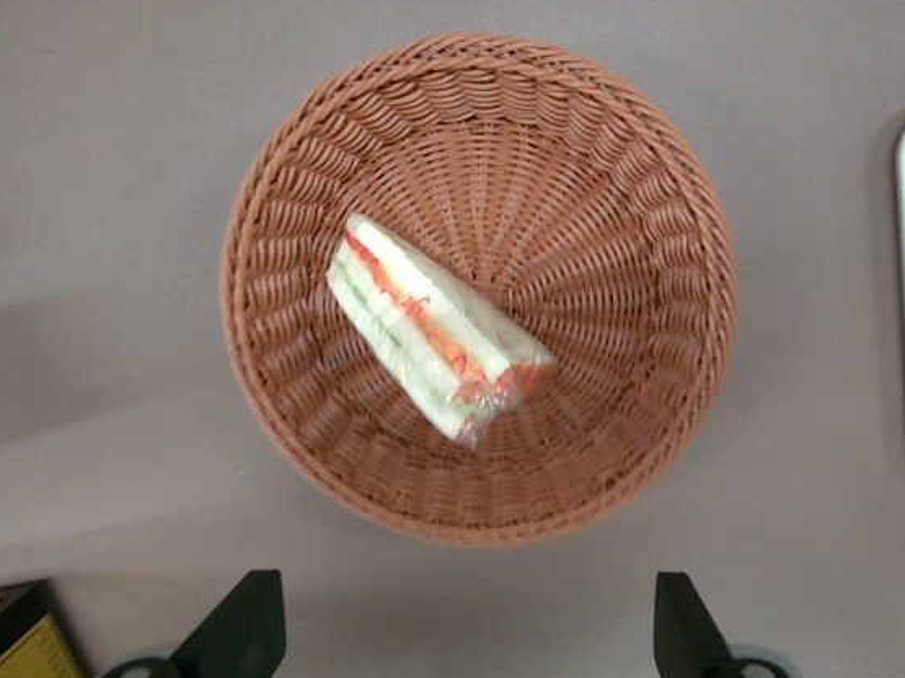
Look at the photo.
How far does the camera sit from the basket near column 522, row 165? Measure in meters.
0.373 m, roughly.

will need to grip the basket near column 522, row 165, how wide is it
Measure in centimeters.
28.6 cm wide.

